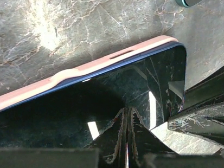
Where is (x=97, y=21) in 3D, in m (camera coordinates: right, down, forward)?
(-0.009, -0.038, 0.130)

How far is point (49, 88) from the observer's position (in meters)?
0.119

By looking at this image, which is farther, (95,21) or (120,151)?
(95,21)

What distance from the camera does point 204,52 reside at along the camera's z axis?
8.14 inches

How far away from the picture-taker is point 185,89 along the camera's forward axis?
0.215 metres

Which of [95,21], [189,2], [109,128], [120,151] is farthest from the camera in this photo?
[189,2]

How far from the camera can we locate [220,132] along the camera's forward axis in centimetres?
16.3

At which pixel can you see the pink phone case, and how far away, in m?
(34, 91), 0.117 m

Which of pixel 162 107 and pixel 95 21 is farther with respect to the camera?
pixel 162 107

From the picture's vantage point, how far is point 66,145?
0.137 m

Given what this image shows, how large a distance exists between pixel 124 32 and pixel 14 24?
0.219 feet

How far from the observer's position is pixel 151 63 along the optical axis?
14.6 centimetres

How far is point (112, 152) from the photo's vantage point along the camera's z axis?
0.249 feet

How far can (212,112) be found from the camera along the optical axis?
153mm

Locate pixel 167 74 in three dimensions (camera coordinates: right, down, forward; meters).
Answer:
(0.043, -0.007, 0.159)

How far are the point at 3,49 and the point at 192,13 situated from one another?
0.144m

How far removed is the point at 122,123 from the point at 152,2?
8.8cm

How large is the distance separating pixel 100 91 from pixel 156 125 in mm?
72
